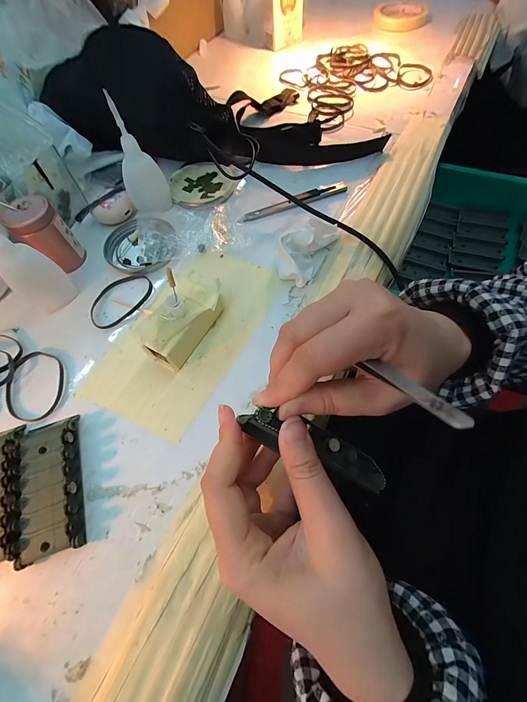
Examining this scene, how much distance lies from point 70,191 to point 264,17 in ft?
1.652

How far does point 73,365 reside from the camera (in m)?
0.273

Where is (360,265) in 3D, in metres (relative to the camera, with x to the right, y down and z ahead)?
(0.100, -0.088, 0.303)

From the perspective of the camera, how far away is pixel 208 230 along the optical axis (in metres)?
0.326

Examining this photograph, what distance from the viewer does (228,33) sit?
0.597 meters

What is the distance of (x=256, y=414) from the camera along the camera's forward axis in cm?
16.4

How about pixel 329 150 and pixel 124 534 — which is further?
pixel 329 150

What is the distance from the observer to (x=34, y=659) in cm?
18.2

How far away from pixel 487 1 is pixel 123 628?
1.222 meters

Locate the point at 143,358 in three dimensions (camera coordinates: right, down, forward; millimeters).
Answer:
(-109, 7, 269)

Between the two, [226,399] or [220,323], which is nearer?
[226,399]

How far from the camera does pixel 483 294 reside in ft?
0.615

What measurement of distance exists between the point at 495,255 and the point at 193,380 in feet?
2.134

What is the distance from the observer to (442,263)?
583 millimetres

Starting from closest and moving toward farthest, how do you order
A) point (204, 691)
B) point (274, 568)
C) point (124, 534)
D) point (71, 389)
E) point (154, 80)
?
1. point (274, 568)
2. point (204, 691)
3. point (124, 534)
4. point (71, 389)
5. point (154, 80)

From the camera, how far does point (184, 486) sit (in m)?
0.221

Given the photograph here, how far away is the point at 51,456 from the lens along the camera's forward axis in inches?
8.77

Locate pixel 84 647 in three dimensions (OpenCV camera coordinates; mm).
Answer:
(-112, 185, 183)

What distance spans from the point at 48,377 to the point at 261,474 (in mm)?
214

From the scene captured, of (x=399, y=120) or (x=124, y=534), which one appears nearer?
(x=124, y=534)

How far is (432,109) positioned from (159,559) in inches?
24.72

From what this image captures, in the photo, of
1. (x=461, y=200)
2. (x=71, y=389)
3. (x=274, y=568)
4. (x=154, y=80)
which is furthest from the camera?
(x=461, y=200)

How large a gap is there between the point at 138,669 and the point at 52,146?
454 mm
